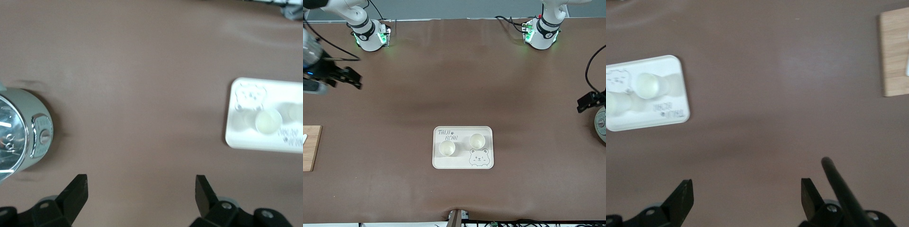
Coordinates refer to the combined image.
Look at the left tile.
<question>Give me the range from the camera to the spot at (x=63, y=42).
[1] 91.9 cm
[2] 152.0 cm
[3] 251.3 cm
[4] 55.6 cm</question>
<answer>[4]</answer>
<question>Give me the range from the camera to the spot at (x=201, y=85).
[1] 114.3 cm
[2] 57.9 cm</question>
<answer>[2]</answer>
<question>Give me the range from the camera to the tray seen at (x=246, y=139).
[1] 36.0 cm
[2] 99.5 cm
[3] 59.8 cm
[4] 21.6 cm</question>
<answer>[3]</answer>
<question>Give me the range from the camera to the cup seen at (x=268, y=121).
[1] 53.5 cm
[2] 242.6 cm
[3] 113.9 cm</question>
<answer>[1]</answer>
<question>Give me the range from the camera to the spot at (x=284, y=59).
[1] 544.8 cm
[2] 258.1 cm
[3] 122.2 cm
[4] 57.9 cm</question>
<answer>[4]</answer>
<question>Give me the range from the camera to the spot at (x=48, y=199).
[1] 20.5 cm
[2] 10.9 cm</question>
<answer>[2]</answer>
